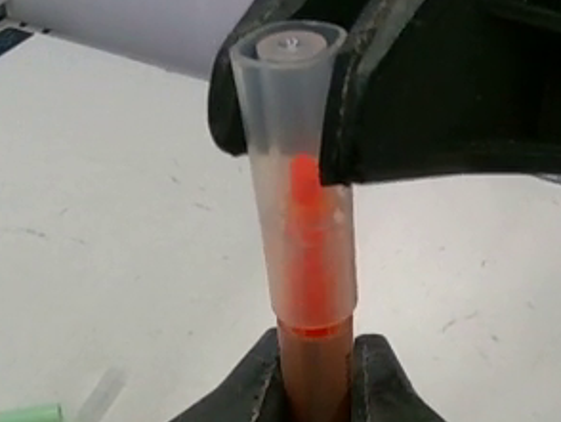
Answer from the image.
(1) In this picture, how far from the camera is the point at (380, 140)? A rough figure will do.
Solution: 9 cm
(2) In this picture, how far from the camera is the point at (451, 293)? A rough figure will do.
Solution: 59 cm
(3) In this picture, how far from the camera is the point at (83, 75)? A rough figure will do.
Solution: 80 cm
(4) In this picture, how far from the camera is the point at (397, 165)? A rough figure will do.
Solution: 9 cm
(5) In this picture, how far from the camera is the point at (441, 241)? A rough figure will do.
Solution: 63 cm
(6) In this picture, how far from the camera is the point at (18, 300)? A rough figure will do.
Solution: 55 cm
